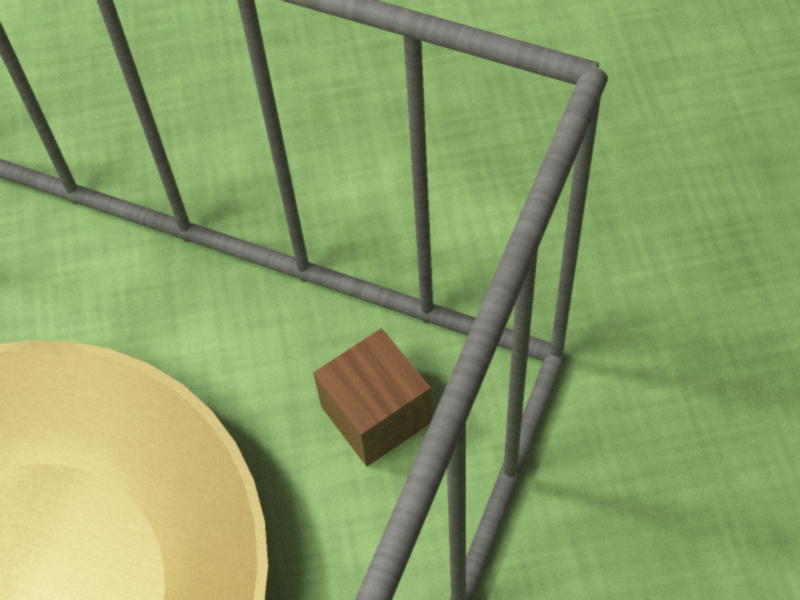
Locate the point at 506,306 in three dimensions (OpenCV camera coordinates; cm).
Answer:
(2.2, 0.1, 27.0)

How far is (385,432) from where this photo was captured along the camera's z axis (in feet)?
1.326

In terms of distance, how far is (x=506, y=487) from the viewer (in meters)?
0.403

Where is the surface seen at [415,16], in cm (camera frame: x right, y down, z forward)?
(0.4, -6.8, 30.8)

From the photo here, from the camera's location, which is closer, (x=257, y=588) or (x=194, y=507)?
(x=257, y=588)

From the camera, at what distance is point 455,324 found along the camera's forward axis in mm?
433

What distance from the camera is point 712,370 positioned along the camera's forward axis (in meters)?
0.428

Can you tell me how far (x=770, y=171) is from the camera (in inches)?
18.32

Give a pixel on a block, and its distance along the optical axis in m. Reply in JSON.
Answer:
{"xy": [374, 396], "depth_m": 0.399}

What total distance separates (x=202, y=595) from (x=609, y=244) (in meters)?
0.185

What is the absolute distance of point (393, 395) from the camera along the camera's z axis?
1.309ft

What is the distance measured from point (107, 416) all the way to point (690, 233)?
21.0 centimetres

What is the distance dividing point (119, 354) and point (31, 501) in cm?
5.5

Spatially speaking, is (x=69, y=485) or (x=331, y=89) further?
(x=331, y=89)

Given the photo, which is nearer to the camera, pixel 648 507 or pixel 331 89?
pixel 648 507

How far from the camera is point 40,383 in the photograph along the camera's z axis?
41.6 centimetres

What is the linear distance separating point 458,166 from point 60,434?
170 millimetres

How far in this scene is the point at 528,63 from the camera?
0.302 m
